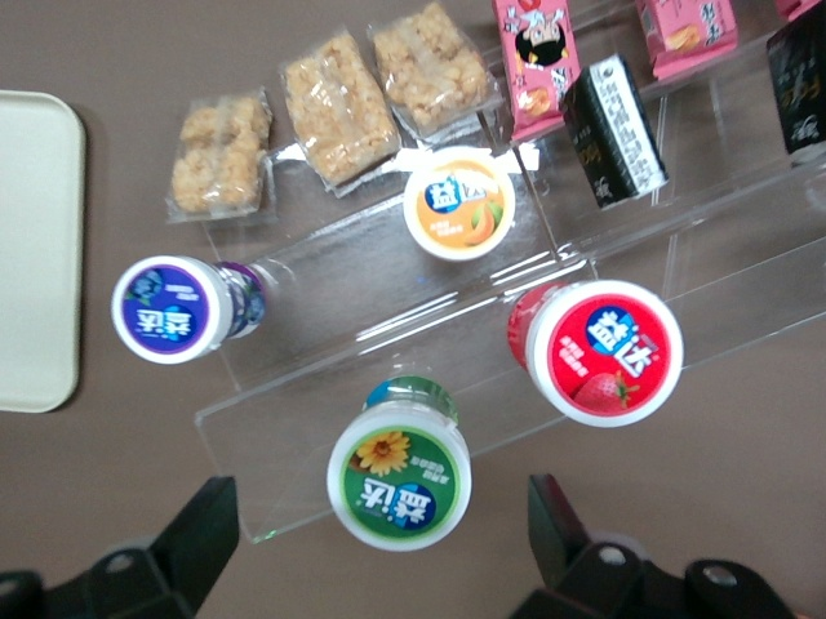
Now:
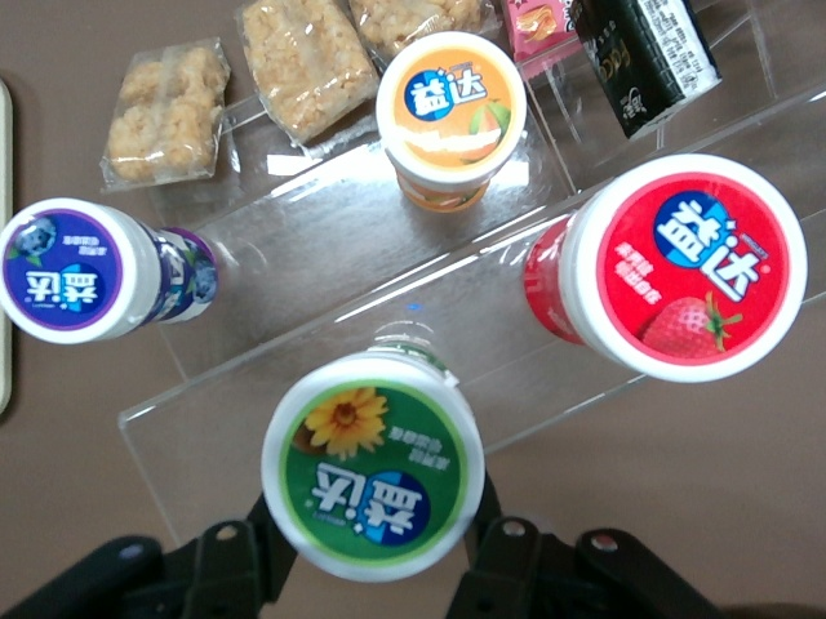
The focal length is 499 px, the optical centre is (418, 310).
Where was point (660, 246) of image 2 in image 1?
[589, 340]
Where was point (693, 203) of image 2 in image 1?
[612, 313]
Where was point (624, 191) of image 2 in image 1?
[568, 302]
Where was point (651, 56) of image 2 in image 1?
[615, 160]
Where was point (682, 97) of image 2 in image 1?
[636, 193]
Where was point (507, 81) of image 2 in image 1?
[502, 186]
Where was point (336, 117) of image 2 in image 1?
[363, 167]
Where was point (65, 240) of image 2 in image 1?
[167, 288]
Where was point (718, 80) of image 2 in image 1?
[665, 181]
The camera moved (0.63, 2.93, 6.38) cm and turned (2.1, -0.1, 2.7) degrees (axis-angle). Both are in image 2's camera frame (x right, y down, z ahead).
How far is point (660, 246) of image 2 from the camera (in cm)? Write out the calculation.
In image 1: (589, 340)
Lens distortion: small
Without the rotation = (589, 340) rotated by (-2.1, 0.1, -2.7) degrees = (592, 350)
Parallax in y = 350 - 246 = 104 px
Pixels from centre = 350 - 310 = 40 px
Depth = (focal length * move down - pixels from centre * move ahead) / parallax = (499 * 2.93 - 40 * 6.38) / 104 = (1462.07 - 255.2) / 104 = 1206.87 / 104 = 11.6 cm
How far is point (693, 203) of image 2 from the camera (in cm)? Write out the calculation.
In image 1: (612, 313)
Lens distortion: small
Without the rotation = (612, 313) rotated by (-2.1, 0.1, -2.7) degrees = (613, 322)
Parallax in y = 322 - 203 = 119 px
Pixels from centre = 322 - 310 = 12 px
Depth = (focal length * move down - pixels from centre * move ahead) / parallax = (499 * 2.93 - 12 * 6.38) / 119 = (1462.07 - 76.56) / 119 = 1385.51 / 119 = 11.6 cm
